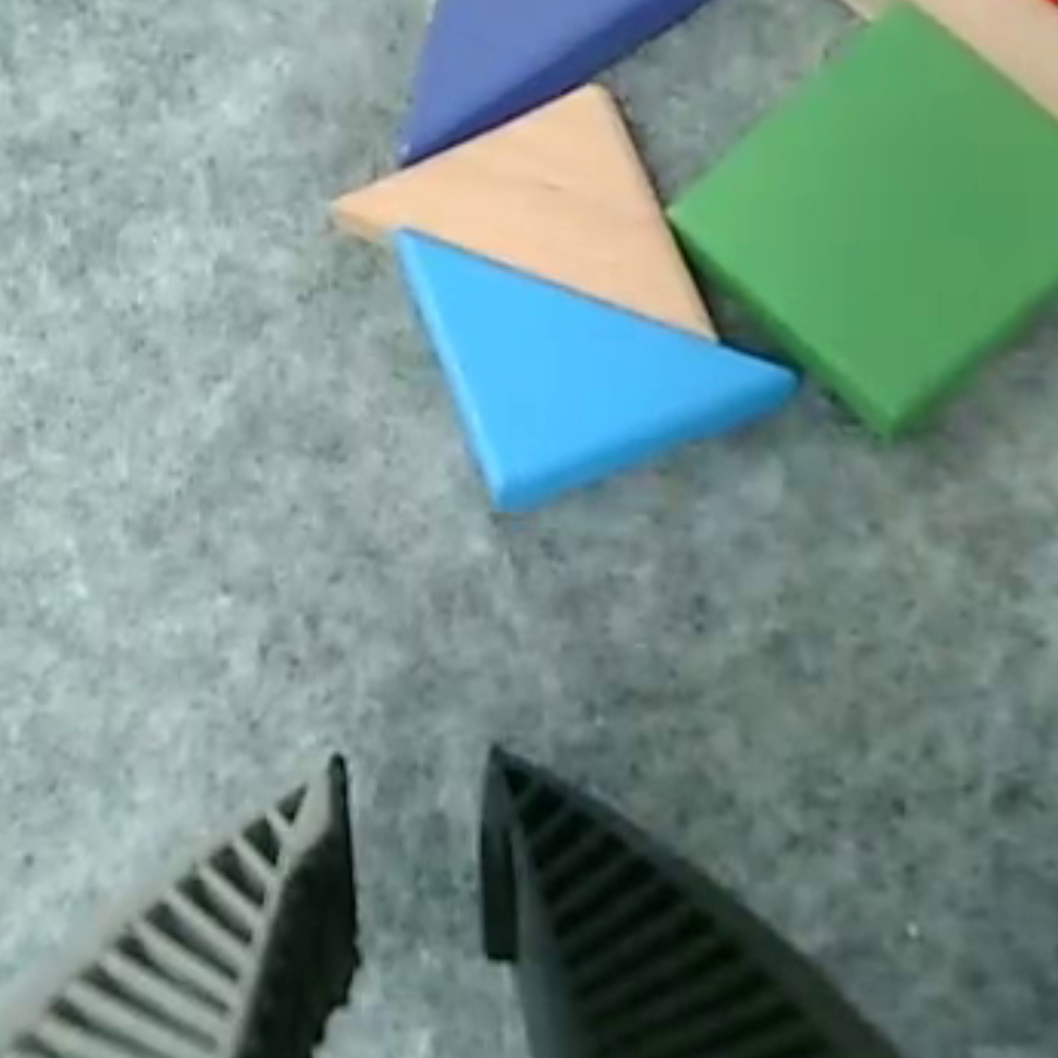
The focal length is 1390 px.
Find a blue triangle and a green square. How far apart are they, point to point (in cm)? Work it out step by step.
Blue triangle: pixel (571, 387), depth ~ 14.8 cm
Green square: pixel (906, 210), depth ~ 14.5 cm
Offset in the image plane ~ 3.9 cm
Depth offset = 14.8 - 14.5 = 0.3 cm
Straight-line distance = sqrt(offset in the image plane**2 + depth offset**2) = sqrt(3.9**2 + 0.3**2) = 3.9 cm
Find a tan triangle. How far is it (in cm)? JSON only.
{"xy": [544, 194], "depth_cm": 15.6}
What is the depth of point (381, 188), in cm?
16.0
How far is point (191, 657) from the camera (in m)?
0.157
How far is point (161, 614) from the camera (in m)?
0.159
